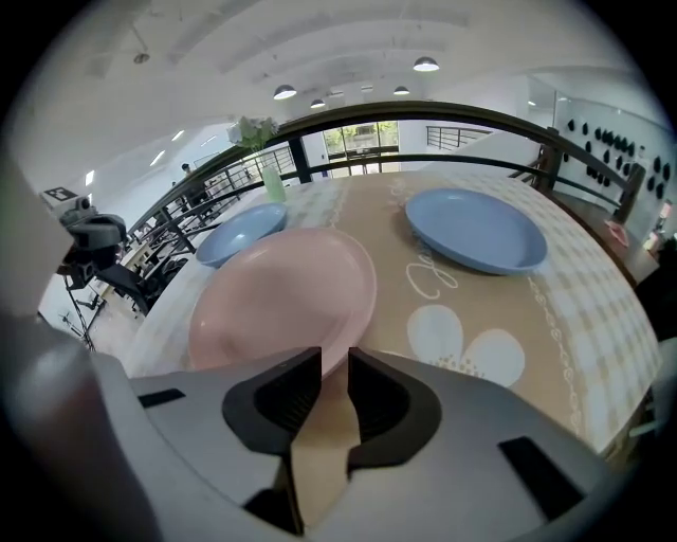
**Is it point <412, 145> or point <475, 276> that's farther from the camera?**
point <412, 145>

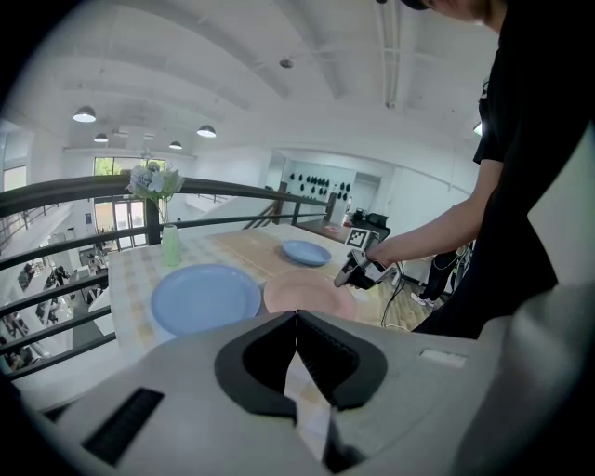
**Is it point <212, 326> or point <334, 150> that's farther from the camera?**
point <334, 150>

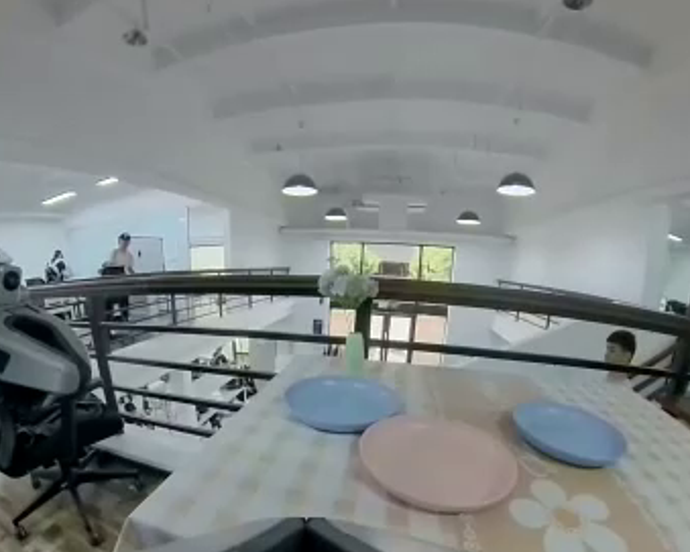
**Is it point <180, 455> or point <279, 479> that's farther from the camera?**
point <180, 455>

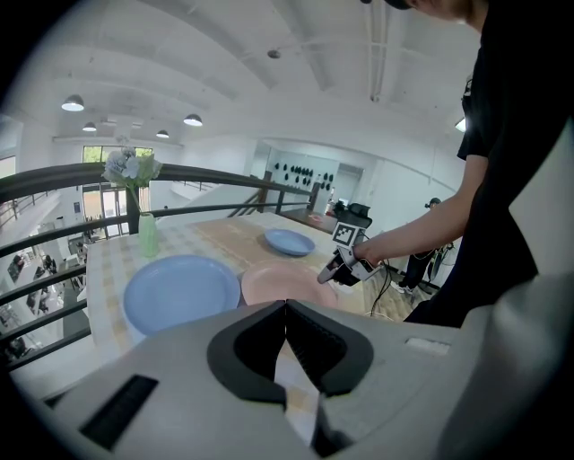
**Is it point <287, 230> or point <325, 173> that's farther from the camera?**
point <325, 173>

